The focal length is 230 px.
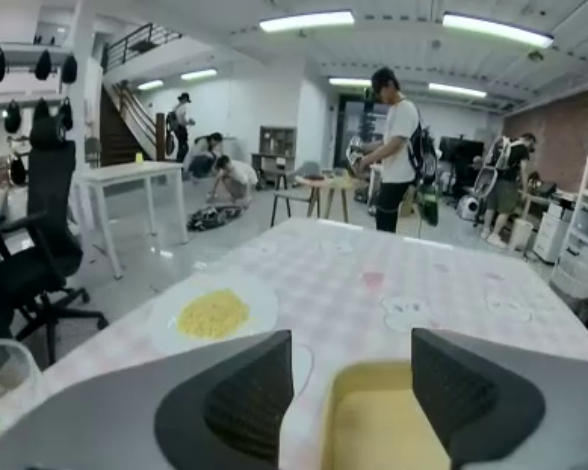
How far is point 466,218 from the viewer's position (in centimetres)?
352.8

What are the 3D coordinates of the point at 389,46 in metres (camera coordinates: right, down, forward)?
(1.488, -3.386, 3.054)

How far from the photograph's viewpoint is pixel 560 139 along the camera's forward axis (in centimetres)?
194.2

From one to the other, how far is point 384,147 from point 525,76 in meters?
4.29

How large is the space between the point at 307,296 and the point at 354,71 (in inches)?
227.04

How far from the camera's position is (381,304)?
303mm

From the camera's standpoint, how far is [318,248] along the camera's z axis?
0.47 metres

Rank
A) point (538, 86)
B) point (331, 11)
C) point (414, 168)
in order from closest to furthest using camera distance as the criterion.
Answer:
point (414, 168), point (331, 11), point (538, 86)

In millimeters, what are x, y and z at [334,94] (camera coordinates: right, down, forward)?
(887, -3594, 5183)

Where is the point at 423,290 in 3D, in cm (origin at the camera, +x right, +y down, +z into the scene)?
(20.7, 9.6, 32.7)

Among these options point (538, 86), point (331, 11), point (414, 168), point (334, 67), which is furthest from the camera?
point (334, 67)

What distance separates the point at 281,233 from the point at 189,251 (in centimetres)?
203.4

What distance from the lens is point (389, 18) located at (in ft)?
7.46

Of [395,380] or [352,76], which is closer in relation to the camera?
[395,380]

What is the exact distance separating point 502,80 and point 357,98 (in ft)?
11.15

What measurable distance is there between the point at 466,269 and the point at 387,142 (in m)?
1.31

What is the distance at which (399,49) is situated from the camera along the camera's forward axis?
306.6cm

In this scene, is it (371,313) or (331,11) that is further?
(331,11)

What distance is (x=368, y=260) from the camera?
1.394 ft

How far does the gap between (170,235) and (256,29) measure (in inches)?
144.24

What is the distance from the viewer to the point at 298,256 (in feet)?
1.44

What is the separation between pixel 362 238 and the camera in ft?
1.72
